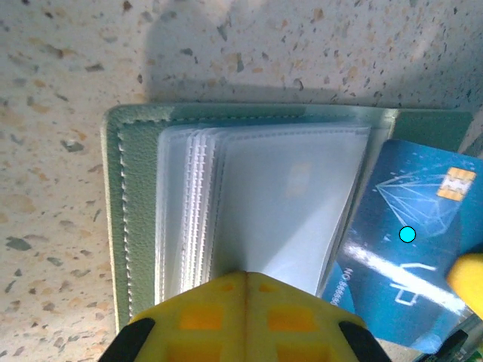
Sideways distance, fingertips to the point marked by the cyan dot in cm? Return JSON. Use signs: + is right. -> {"right_cm": 6.1}
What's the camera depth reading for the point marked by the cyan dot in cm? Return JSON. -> {"result_cm": 11.1}
